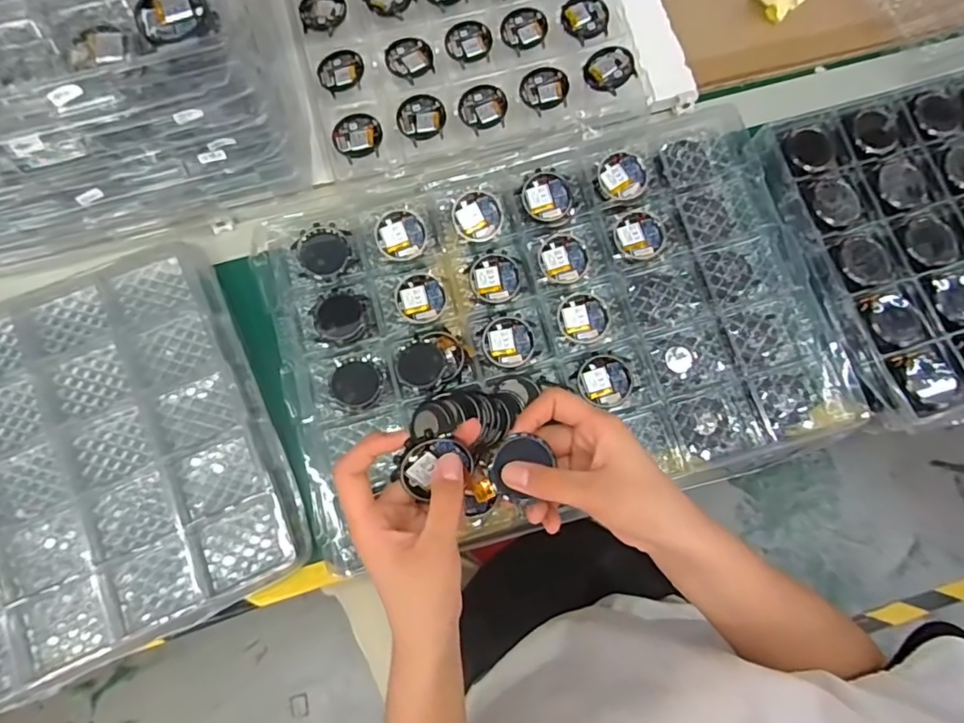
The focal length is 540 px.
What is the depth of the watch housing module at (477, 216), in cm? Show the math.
Opposite edges: (477, 190), (477, 242)
Physical size ≈ 4.6 cm
Size in pixels = 242 - 190 = 52 px
Depth = focal length * physical size / size in pixels = 540 * 4.6 / 52 = 47.8 cm
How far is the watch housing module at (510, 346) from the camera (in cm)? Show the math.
Opposite edges: (481, 342), (534, 342)
Physical size ≈ 4.5 cm
Size in pixels = 534 - 481 = 53 px
Depth = focal length * physical size / size in pixels = 540 * 4.5 / 53 = 45.8 cm
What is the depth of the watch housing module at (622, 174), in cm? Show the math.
Opposite edges: (596, 177), (647, 177)
Physical size ≈ 4.6 cm
Size in pixels = 647 - 596 = 51 px
Depth = focal length * physical size / size in pixels = 540 * 4.6 / 51 = 48.7 cm
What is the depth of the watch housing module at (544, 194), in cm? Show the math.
Opposite edges: (521, 198), (572, 198)
Physical size ≈ 4.6 cm
Size in pixels = 572 - 521 = 51 px
Depth = focal length * physical size / size in pixels = 540 * 4.6 / 51 = 48.7 cm
